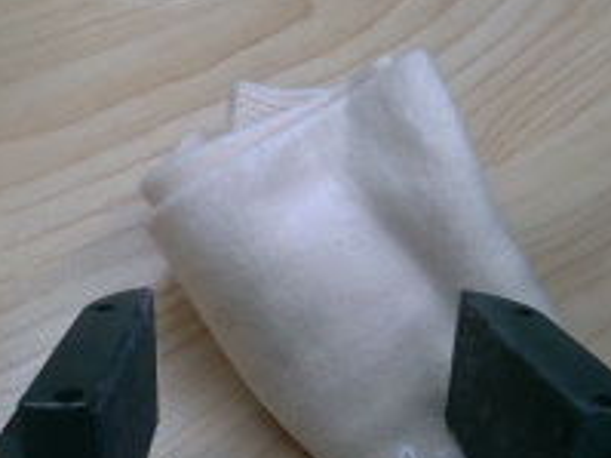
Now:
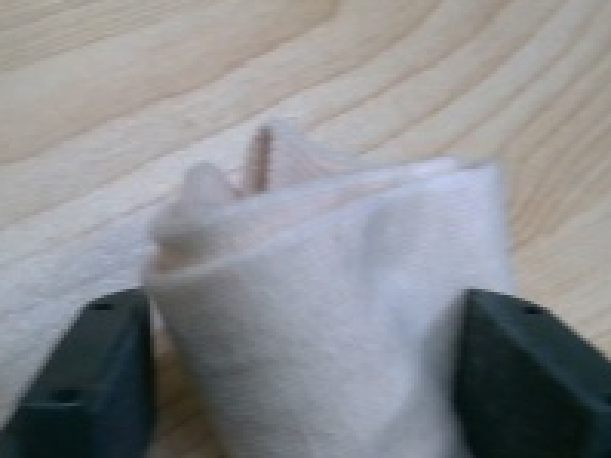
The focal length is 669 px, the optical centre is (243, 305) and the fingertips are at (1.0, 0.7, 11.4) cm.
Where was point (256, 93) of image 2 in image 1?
[244, 74]
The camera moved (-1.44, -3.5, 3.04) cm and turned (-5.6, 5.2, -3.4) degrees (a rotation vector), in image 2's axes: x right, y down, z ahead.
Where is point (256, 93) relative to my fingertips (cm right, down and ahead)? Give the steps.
Match in image 1: (244, 74)
Lens distortion: small
Without the rotation = (244, 74) rotated by (5.6, -5.2, 3.4) degrees = (198, -4)
Shift in y = -4 − 93 = -97 px
Pixels from centre = -4 − 305 = -309 px
Depth = (focal length × move down − pixels from centre × move ahead) ÷ shift = (669 × (-3.5) − (-309) × 3.04) ÷ (-97) = (-2341.5 − (-939.36)) ÷ (-97) = -1402.14 ÷ (-97) = 14.5 cm
Right of the camera = (x − centre x) × depth ÷ focal length = (256 − 243) × 14.5 ÷ 669 = 0.3 cm
Down from the camera = (y − centre y) × depth ÷ focal length = (93 − 305) × 14.5 ÷ 669 = -4.6 cm
Offset = (right, down, depth) − fingertips = (0.3, -4.6, 14.5) − (1.0, 0.7, 11.4) = (-0.7, -5.3, 3.1) cm
Between the fingers? no
